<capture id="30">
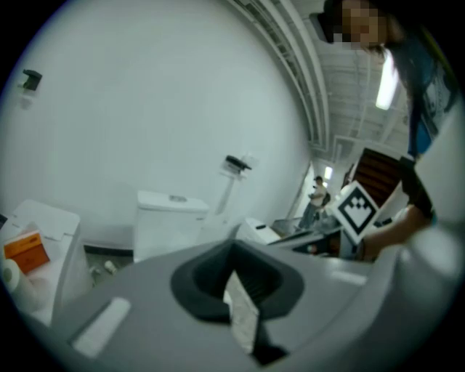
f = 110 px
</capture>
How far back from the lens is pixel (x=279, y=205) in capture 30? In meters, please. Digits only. 2.3
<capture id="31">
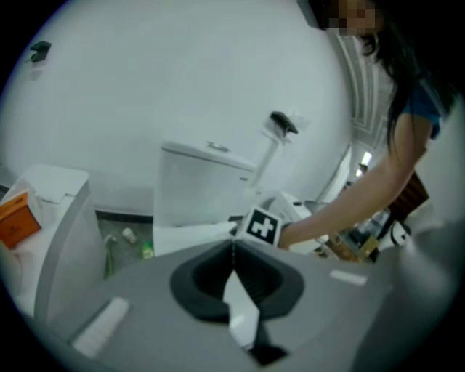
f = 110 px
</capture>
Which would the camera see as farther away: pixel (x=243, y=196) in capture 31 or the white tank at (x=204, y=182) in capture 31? pixel (x=243, y=196) in capture 31
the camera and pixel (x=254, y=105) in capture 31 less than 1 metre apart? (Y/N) Y.
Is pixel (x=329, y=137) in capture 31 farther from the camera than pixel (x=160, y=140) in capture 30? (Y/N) Y.
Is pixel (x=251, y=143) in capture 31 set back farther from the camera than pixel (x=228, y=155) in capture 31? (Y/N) Y.
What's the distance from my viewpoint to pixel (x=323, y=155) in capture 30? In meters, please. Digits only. 2.8
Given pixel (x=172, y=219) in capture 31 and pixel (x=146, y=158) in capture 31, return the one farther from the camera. pixel (x=146, y=158) in capture 31
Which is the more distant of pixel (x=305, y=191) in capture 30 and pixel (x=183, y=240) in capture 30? pixel (x=305, y=191) in capture 30
